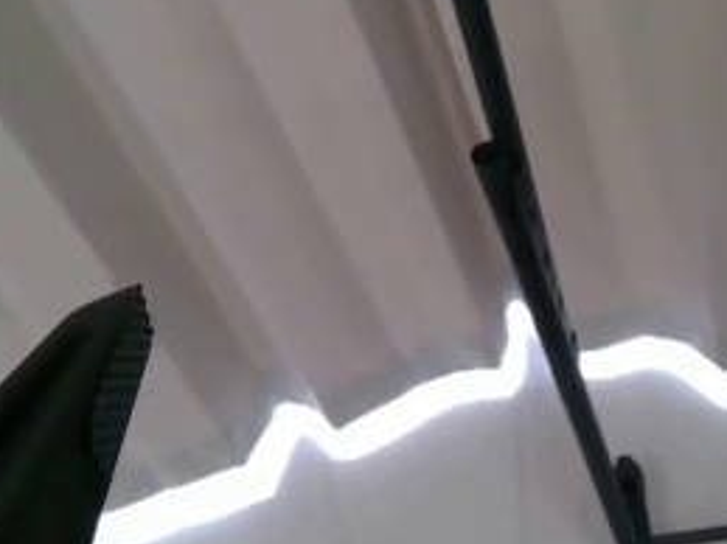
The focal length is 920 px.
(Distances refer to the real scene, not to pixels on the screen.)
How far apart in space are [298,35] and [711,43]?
1.431ft

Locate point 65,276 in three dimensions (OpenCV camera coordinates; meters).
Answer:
(-0.391, 0.008, 1.241)

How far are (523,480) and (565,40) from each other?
58.4 cm

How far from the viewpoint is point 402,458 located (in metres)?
1.311

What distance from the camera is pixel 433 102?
1.062 metres

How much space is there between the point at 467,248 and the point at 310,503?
440 mm

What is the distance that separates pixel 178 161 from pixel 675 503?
2.466ft

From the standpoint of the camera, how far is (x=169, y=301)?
1.276 metres

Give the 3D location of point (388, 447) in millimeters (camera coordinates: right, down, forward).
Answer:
(40, 260, 1334)

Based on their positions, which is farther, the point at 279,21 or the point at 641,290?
the point at 641,290

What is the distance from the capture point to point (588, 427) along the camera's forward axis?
79.9 cm

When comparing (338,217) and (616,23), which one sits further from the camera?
(338,217)

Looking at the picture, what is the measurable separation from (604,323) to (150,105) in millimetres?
664

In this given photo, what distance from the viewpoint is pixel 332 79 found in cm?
103.7

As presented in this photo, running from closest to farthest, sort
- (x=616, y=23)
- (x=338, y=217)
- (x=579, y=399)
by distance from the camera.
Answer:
(x=579, y=399)
(x=616, y=23)
(x=338, y=217)

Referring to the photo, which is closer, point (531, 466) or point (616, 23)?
point (616, 23)

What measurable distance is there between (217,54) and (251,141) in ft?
0.378

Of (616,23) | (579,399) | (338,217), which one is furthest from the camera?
(338,217)

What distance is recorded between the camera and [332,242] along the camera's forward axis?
47.10 inches

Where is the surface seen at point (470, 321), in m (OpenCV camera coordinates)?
(0.154, 0.072, 1.290)

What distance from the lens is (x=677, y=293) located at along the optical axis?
1176 millimetres

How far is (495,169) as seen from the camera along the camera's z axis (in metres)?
0.593

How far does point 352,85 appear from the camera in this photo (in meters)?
1.043
